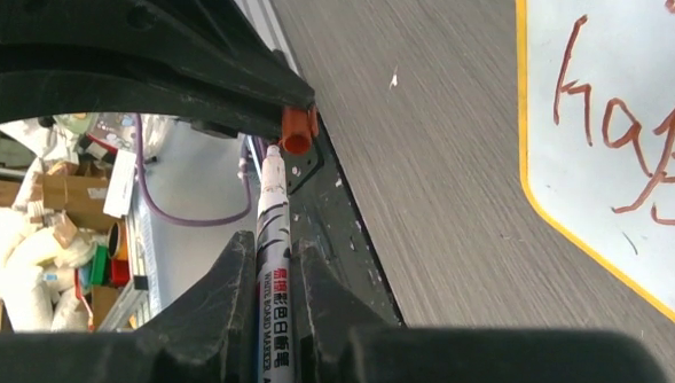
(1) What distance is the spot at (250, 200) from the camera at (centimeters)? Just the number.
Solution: 65
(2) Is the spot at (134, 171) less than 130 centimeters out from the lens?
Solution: Yes.
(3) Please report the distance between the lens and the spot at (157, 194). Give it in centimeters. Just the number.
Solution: 92
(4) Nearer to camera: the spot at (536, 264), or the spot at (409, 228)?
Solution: spot at (536, 264)
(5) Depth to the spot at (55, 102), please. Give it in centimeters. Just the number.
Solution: 15
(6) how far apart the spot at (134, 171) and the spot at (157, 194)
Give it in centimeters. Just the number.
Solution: 11
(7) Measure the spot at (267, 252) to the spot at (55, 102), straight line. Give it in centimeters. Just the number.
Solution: 9
